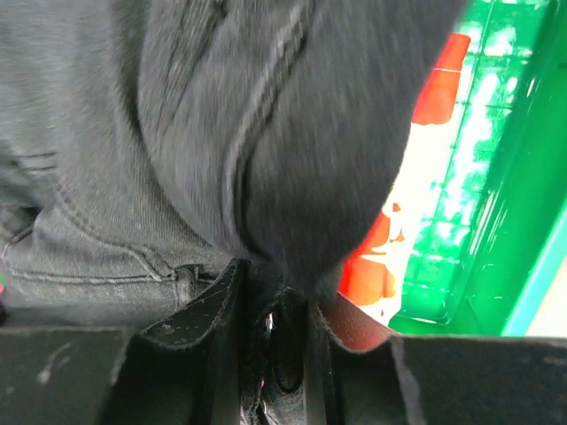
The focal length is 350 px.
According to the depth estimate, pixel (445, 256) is twenty-four centimetres from the camera.
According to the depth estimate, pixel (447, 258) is twenty-four centimetres from the camera.
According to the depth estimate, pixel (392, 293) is eighteen centimetres from the camera.
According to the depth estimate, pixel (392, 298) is eighteen centimetres from the camera.
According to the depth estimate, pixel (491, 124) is twenty centimetres from the camera.
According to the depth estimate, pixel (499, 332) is nineteen centimetres from the camera.
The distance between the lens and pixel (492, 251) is twenty-one centimetres.
